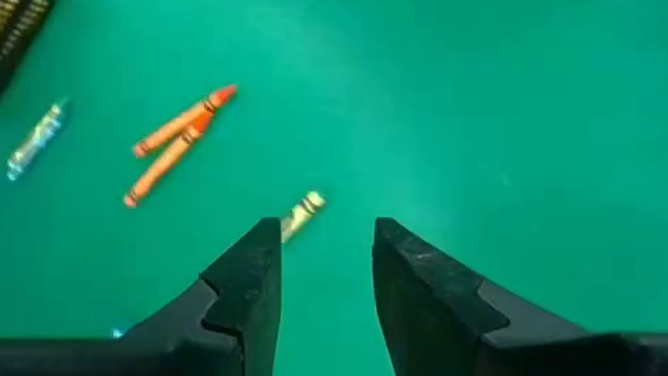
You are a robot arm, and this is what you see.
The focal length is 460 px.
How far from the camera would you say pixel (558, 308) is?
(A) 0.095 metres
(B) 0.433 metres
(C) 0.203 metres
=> (C)
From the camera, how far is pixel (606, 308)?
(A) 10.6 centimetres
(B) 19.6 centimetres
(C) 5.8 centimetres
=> (B)
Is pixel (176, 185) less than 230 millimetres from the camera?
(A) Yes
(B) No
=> (B)
